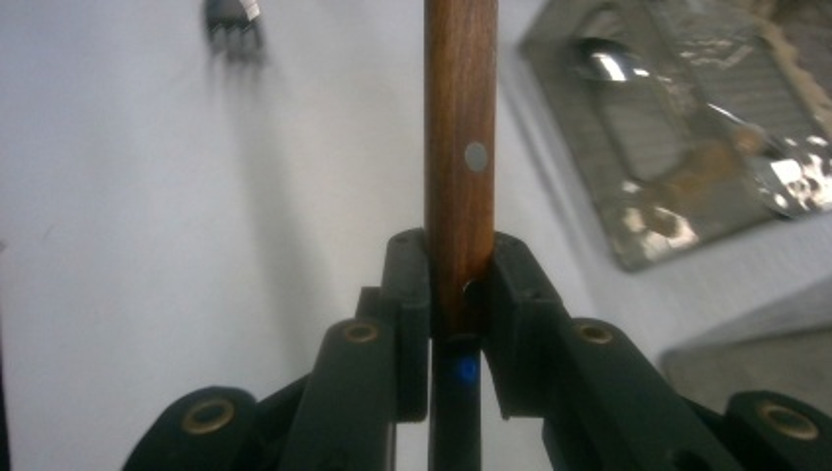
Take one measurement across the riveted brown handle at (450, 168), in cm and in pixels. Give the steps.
True span ≈ 1.3 cm
Opposite edges: (426, 168), (493, 168)
Apparent span = 493 − 426 = 67 px
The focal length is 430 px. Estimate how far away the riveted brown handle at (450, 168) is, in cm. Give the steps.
Depth = focal length × true span ÷ apparent span = 430 × 1.3 ÷ 67 = 8.3 cm
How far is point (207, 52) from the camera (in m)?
0.187
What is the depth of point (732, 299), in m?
0.236
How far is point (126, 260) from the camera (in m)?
0.148
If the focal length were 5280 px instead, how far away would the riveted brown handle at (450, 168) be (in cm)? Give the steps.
Depth = focal length × true span ÷ apparent span = 5280 × 1.3 ÷ 67 = 102.4 cm
